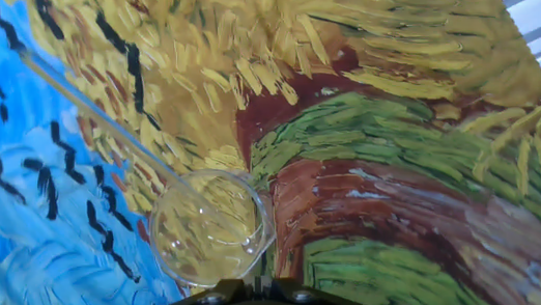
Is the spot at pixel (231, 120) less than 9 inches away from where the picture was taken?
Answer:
No
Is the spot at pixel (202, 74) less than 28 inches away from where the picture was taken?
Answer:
Yes
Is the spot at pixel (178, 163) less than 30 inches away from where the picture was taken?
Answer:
Yes
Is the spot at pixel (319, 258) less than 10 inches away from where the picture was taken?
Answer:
No
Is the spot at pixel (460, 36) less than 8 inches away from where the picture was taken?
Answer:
No
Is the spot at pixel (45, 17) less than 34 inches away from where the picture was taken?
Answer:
Yes
